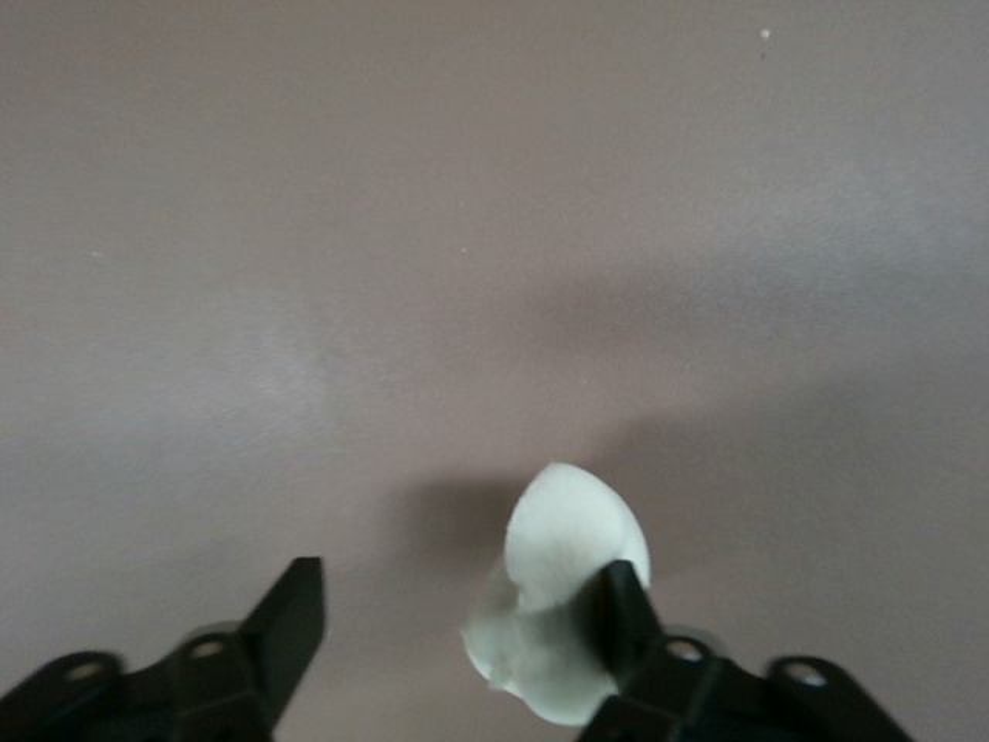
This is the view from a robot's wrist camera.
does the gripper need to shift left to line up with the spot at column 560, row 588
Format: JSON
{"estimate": false}

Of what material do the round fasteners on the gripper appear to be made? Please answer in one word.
Metal.

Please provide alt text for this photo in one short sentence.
A soft-looking, rounded white object rests by the right finger of a black gripper above a plain greyish-brown surface.

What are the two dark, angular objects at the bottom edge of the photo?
They appear to be the black fingers of a gripper.

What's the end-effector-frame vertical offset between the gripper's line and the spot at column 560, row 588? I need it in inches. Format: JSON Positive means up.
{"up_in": 0.4}

